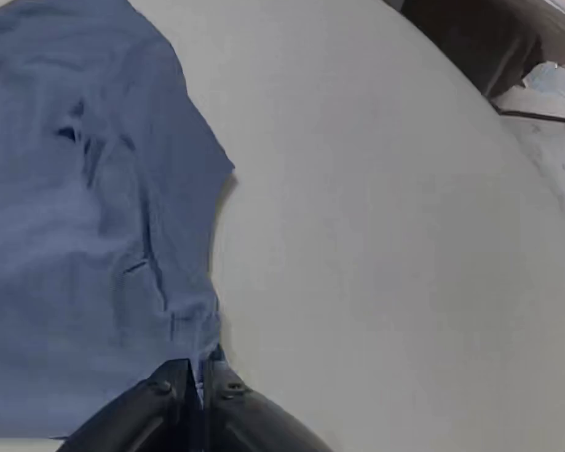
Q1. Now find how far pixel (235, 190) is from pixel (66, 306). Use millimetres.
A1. 113 millimetres

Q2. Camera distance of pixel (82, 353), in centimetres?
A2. 12.6 centimetres

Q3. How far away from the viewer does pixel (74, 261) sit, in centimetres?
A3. 14.0 centimetres

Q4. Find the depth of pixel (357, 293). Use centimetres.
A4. 18.8 centimetres

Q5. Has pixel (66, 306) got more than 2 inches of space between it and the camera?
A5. Yes

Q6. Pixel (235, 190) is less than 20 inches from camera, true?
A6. Yes

